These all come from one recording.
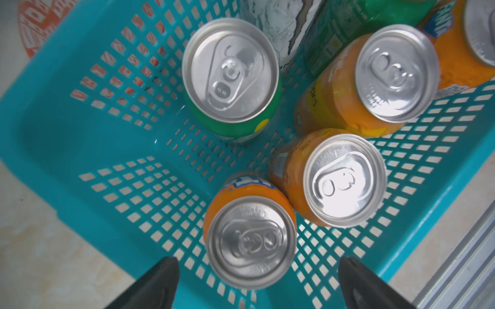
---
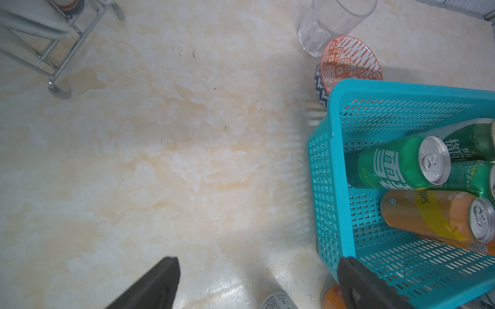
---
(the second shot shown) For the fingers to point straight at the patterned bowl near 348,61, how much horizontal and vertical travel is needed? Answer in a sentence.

You'd go 0.152 m to the right and 0.098 m up.

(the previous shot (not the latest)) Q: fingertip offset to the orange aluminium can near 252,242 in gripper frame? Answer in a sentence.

Move the gripper 0.000 m to the left, 0.002 m up and 0.009 m forward.

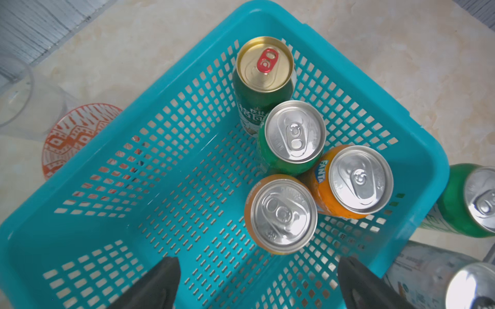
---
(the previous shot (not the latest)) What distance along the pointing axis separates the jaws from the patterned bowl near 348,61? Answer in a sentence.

I'd say 0.250 m.

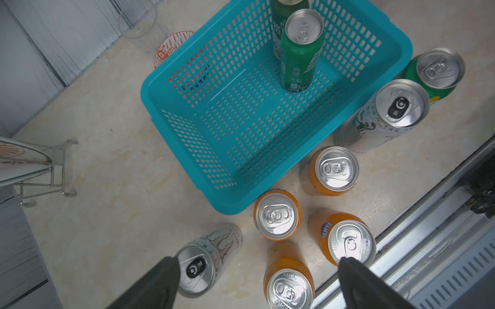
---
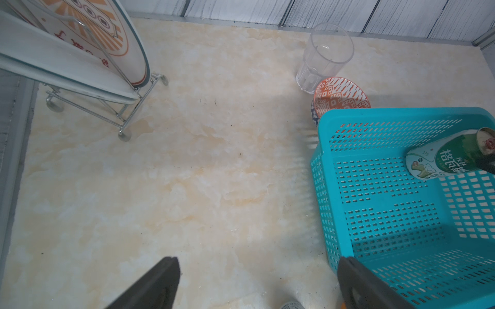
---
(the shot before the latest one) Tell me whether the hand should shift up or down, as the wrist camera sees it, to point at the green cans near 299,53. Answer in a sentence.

It has to go up to point at the green cans near 299,53.

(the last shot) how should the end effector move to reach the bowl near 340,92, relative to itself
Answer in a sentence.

I'd say 0.169 m to the right, 0.049 m up and 0.291 m forward.

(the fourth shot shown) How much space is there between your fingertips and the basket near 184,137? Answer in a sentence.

The fingertips are 0.247 m from the basket near 184,137.

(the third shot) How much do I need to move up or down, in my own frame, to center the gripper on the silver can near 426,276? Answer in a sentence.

Nudge it 0.034 m down.

